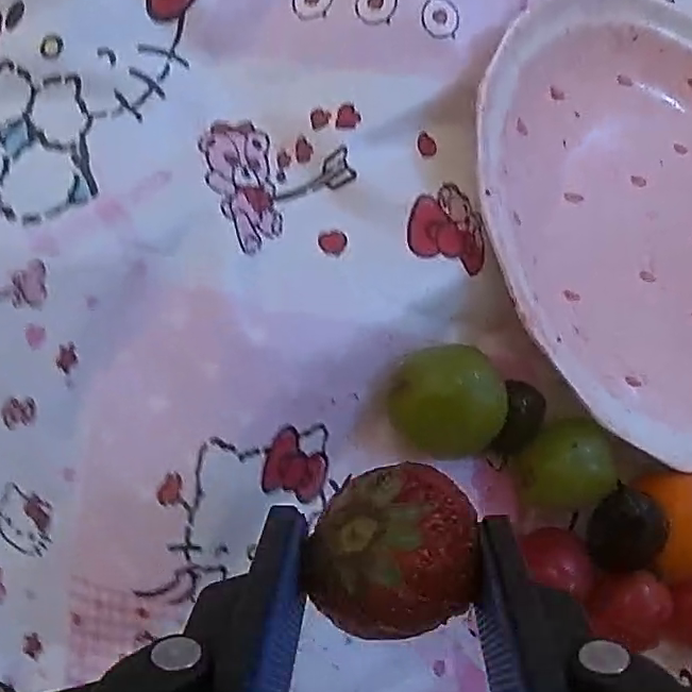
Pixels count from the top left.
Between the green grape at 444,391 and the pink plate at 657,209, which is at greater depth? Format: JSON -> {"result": "pink plate"}
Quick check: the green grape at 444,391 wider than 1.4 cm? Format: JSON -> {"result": true}
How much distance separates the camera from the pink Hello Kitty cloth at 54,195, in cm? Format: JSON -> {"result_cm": 16.0}
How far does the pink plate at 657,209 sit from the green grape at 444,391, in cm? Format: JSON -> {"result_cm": 14.1}
